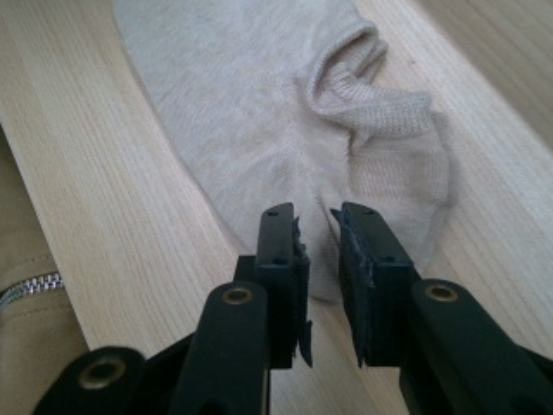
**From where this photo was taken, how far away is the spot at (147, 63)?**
The spot at (147, 63) is at a depth of 0.163 m.

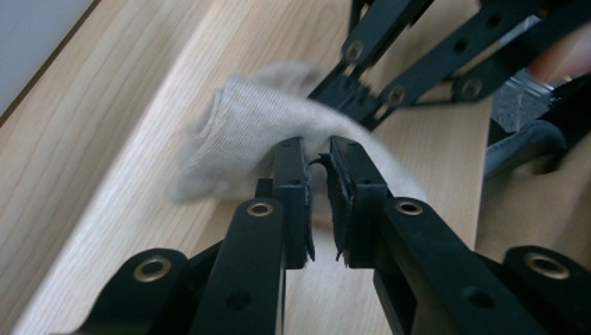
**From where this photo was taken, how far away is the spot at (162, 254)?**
The spot at (162, 254) is at a depth of 0.061 m.

